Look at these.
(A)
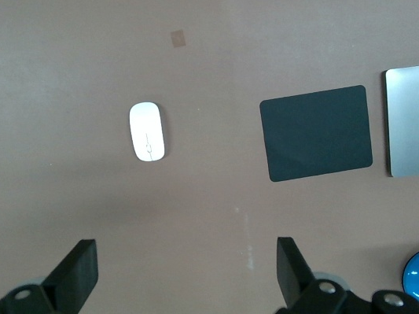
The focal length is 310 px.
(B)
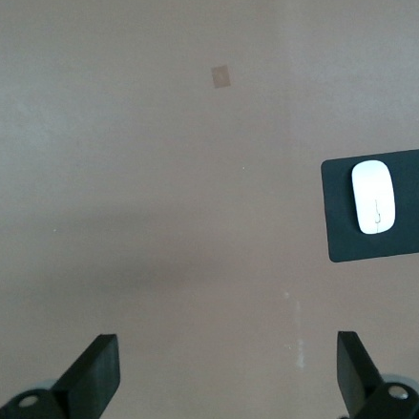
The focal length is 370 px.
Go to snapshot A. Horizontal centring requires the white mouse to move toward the right.
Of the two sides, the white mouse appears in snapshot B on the right.
